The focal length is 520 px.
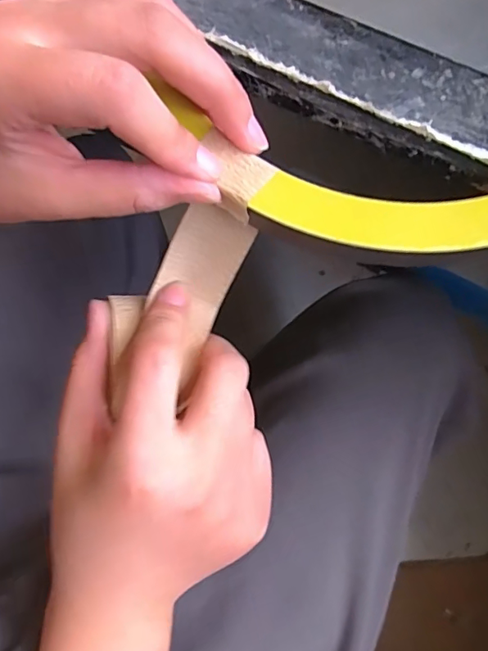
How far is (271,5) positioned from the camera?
8.94 inches

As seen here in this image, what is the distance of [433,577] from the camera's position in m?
0.879

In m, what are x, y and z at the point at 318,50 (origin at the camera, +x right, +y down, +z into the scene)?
(0.032, -0.119, 0.218)

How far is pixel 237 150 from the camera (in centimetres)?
18.4

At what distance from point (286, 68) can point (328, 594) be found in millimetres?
275

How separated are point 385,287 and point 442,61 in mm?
195

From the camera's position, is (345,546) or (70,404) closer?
(70,404)

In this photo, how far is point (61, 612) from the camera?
0.210m

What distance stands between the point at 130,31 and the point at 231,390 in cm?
12.8

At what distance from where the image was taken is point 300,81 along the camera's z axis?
21.5 cm

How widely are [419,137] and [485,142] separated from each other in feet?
0.086

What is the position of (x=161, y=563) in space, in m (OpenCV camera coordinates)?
(-0.032, 0.094, 0.208)

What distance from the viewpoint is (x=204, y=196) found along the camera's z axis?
0.591 feet

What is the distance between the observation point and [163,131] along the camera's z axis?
159mm

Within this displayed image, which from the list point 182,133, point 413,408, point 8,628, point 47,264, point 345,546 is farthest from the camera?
point 47,264

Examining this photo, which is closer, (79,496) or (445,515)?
(79,496)

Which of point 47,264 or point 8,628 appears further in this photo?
point 47,264

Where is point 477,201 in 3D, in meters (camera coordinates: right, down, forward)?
(0.082, -0.044, 0.180)

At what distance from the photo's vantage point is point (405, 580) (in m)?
0.882

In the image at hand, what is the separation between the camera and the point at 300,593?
0.971ft

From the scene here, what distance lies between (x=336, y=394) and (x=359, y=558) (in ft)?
0.320

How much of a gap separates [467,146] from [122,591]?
0.228m

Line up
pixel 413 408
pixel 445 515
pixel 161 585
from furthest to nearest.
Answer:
pixel 445 515 > pixel 413 408 > pixel 161 585
